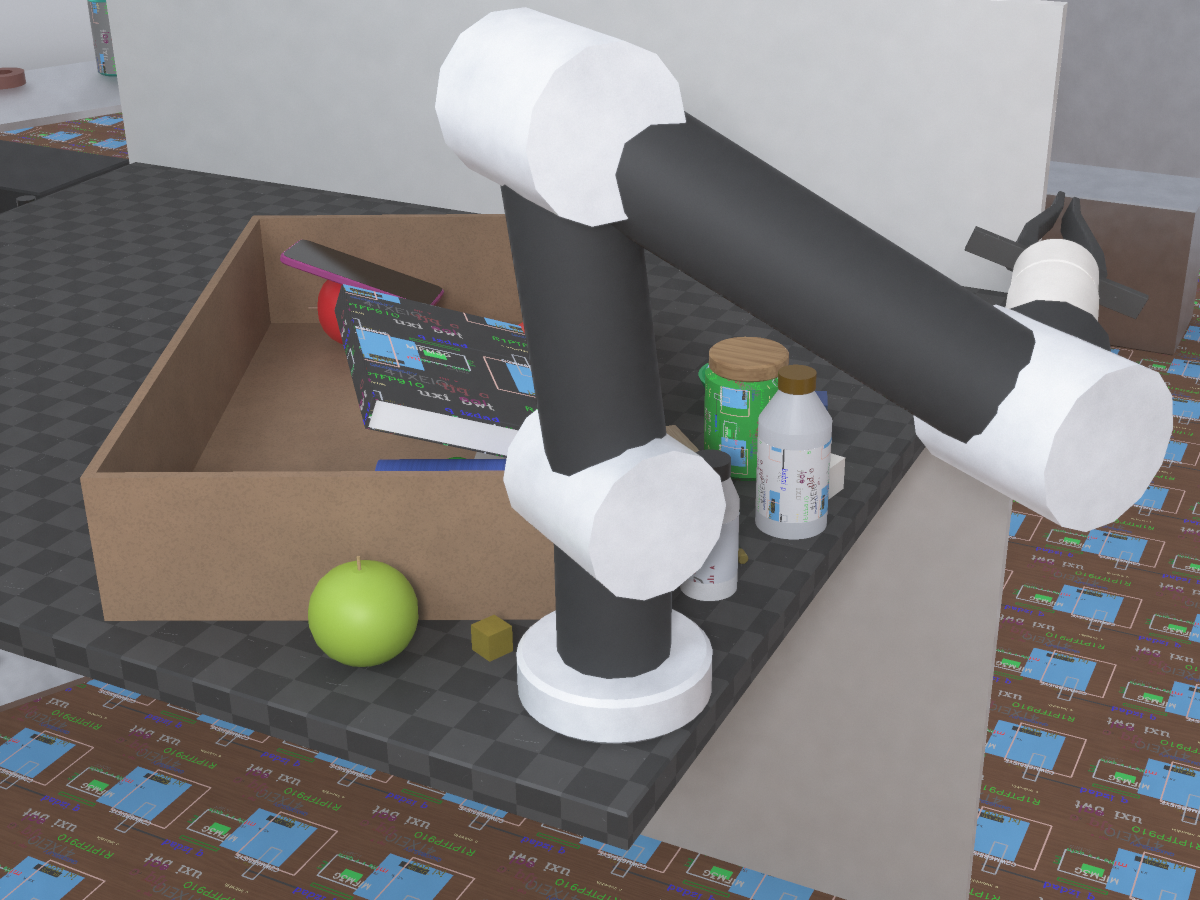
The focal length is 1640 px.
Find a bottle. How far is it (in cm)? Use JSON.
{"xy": [793, 458], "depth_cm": 129.1}
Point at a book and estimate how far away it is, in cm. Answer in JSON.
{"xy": [435, 371], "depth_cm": 129.6}
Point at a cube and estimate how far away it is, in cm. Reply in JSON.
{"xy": [491, 638], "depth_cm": 116.3}
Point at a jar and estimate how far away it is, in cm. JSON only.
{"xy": [740, 397], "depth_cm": 137.5}
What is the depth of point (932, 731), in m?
2.097
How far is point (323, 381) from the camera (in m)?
1.613
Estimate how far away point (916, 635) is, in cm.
205.0
